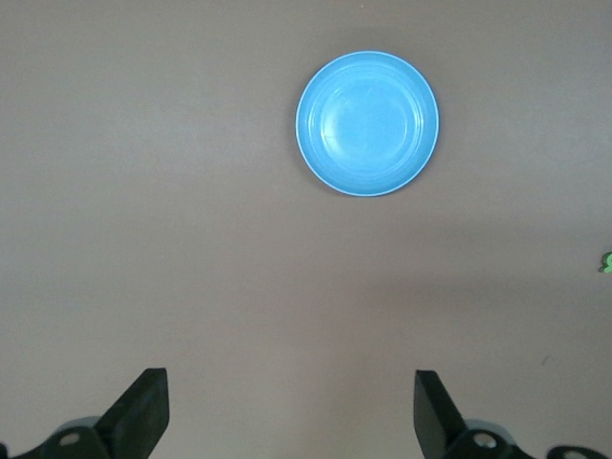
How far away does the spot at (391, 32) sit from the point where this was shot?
About 0.594 m
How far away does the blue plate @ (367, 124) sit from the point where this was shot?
About 0.604 m
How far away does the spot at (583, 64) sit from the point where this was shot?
About 0.581 m
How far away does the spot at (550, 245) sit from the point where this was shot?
About 0.614 m
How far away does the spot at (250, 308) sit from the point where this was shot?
About 0.659 m
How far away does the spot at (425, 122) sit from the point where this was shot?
About 0.588 m
